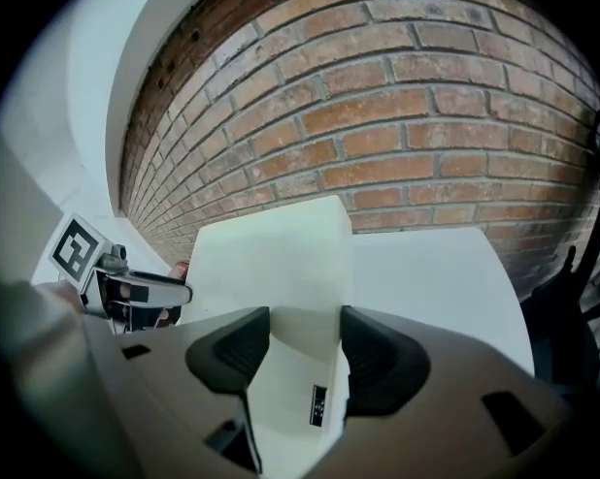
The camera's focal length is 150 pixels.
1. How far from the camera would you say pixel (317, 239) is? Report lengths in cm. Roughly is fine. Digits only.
12
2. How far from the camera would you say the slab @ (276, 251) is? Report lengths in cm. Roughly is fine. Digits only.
12
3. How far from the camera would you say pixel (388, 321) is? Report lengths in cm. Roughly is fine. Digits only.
7
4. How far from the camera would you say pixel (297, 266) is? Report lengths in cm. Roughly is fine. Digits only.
12
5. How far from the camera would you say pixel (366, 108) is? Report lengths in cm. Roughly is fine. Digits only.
18
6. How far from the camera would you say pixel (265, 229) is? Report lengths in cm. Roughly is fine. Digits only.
13
